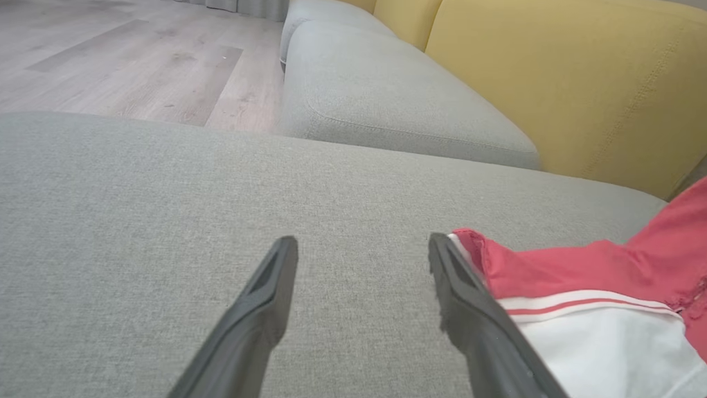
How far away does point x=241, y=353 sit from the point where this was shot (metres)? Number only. 0.065
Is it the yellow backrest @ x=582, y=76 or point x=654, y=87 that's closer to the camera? point x=654, y=87
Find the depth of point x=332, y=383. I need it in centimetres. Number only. 17.9
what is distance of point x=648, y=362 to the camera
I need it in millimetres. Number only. 213
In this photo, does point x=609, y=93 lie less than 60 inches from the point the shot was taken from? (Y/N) Y
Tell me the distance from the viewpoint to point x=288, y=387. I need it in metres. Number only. 0.172
